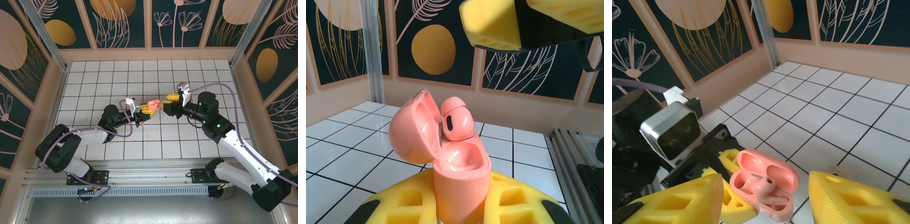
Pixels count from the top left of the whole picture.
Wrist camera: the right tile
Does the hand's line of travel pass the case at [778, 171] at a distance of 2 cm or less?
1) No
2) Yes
1)
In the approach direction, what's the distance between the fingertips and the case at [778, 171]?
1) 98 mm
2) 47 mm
2)
